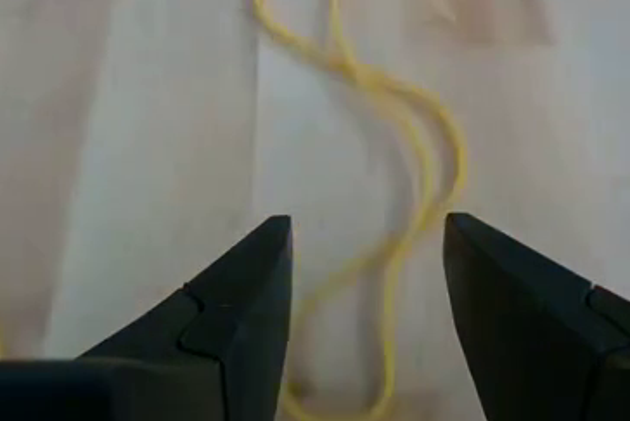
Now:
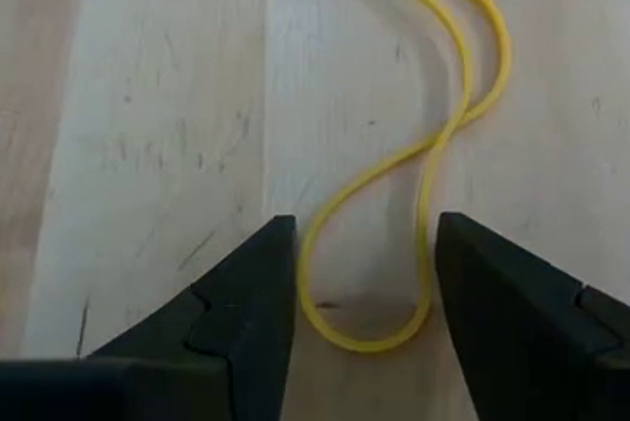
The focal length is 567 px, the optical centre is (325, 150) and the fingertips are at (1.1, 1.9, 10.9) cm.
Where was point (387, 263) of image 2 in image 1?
[356, 357]
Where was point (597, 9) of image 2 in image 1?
[544, 125]
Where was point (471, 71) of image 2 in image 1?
[431, 181]
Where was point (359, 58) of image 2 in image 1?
[334, 166]
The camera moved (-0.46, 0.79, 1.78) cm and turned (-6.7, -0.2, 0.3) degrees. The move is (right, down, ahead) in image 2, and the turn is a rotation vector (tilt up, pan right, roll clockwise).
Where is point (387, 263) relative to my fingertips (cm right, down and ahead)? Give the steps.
Match in image 1: (356, 357)
Lens distortion: small
With the camera's turn undone = (356, 357) rotated by (6.7, 0.2, -0.3) degrees = (358, 284)
Parallax in x = 358 − 387 = -29 px
Pixels from centre = 358 − 325 = 33 px
Depth = (focal length × move right − pixels from centre × move ahead) / parallax = (567 × (-0.46) − 33 × 1.78) / (-29) = (-260.82 − 58.74) / (-29) = -319.56 / (-29) = 11.0 cm
Right of the camera = (x − centre x) × depth / focal length = (387 − 325) × 11.0 / 567 = 1.2 cm
Down from the camera = (y − centre y) × depth / focal length = (263 − 150) × 11.0 / 567 = 2.2 cm
Offset = (right, down, depth) − fingertips = (1.2, 2.2, 11.0) − (1.1, 1.9, 10.9) = (0.1, 0.3, 0.1) cm
Would the fingertips close on that exact spot? yes
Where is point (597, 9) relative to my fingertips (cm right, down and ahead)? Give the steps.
Match in image 1: (544, 125)
Lens distortion: small
With the camera's turn undone = (544, 125) rotated by (6.7, 0.2, -0.3) degrees = (549, 57)
Parallax in x = 549 − 597 = -48 px
Pixels from centre = 549 − 325 = 224 px
Depth = (focal length × move right − pixels from centre × move ahead) / parallax = (567 × (-0.46) − 224 × 1.78) / (-48) = (-260.82 − 398.72) / (-48) = -659.54 / (-48) = 13.7 cm
Right of the camera = (x − centre x) × depth / focal length = (597 − 325) × 13.7 / 567 = 6.6 cm
Down from the camera = (y − centre y) × depth / focal length = (9 − 150) × 13.7 / 567 = -3.4 cm
Offset = (right, down, depth) − fingertips = (6.6, -3.4, 13.7) − (1.1, 1.9, 10.9) = (5.5, -5.3, 2.8) cm
Would the fingertips close on that exact spot? no
